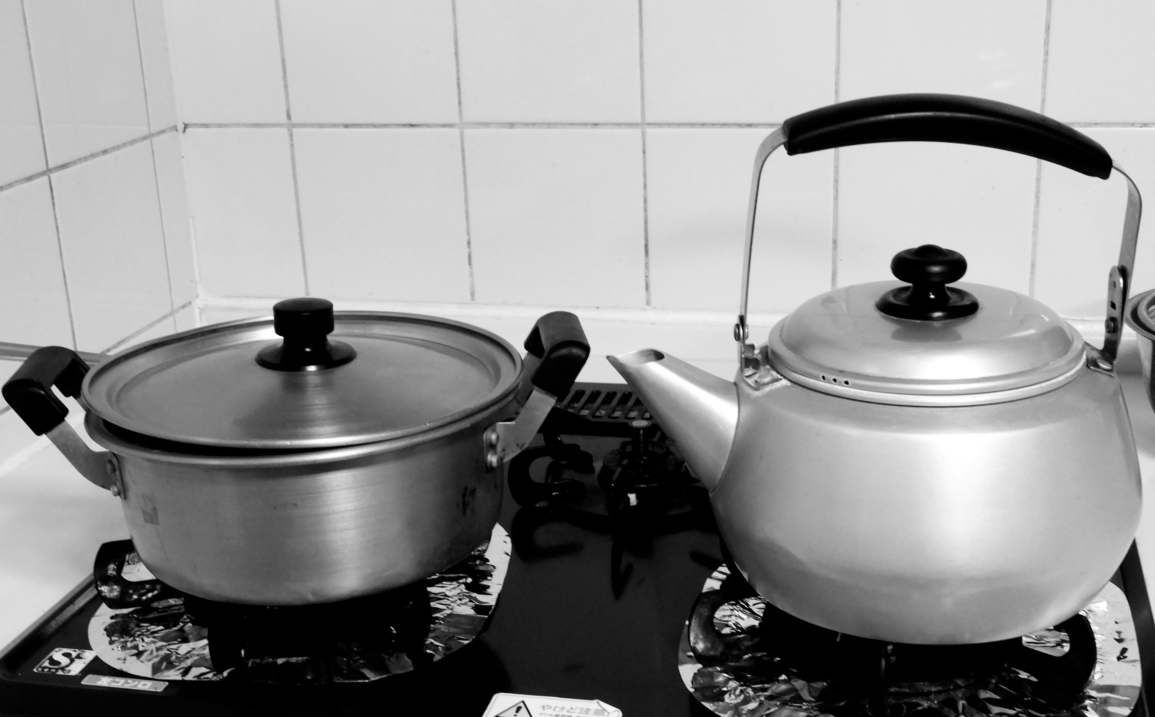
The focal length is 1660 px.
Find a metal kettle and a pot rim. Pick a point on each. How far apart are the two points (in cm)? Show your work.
Metal kettle: at (918, 423), depth: about 77.8 cm
Pot rim: at (324, 442), depth: about 78.8 cm
Offset in the image plane: about 28.1 cm
Depth offset = 78.8 - 77.8 = 1.0 cm
Total distance = sqrt(offset in the image plane^2 + depth offset^2) = sqrt(28.1^2 + 1.0^2) = 28.1 cm
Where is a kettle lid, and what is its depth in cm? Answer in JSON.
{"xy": [926, 340], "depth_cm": 80.4}
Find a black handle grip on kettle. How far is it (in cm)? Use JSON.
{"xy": [946, 128], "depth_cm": 81.8}
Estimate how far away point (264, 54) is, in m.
1.291
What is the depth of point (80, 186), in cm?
118.9
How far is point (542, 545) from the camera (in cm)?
100.2
